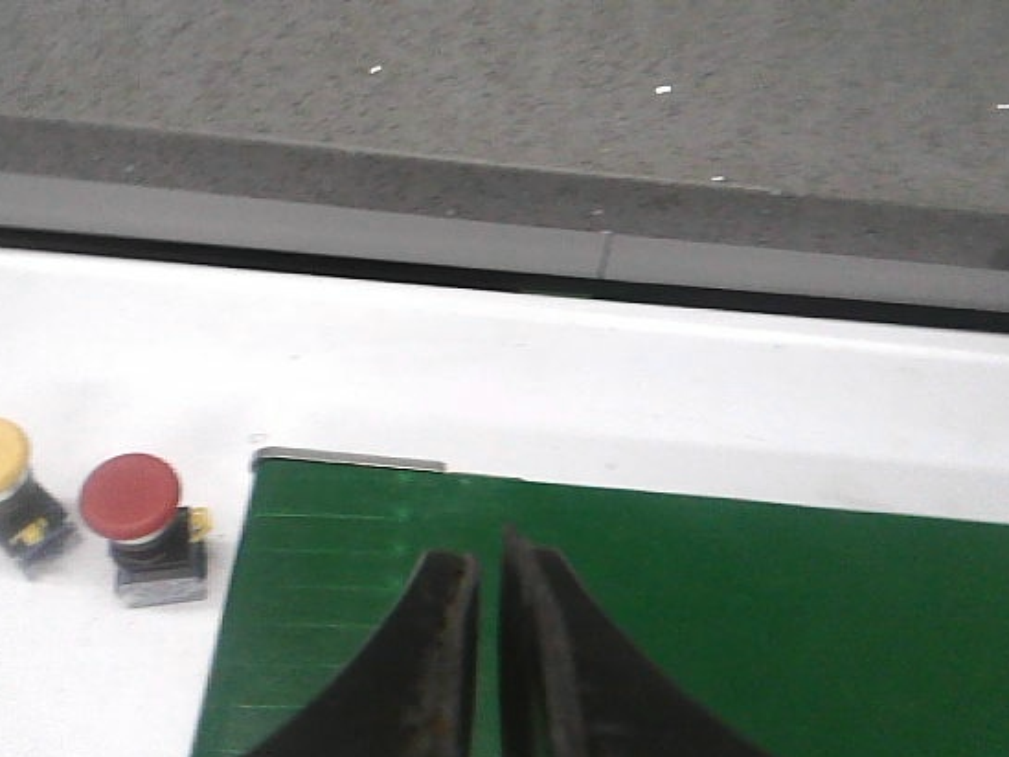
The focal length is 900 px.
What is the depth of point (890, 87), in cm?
52.3
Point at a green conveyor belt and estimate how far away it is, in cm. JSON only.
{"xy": [894, 653], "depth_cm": 34.2}
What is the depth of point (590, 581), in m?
0.351
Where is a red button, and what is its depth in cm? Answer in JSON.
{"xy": [129, 497], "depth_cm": 35.0}
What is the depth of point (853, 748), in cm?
32.1
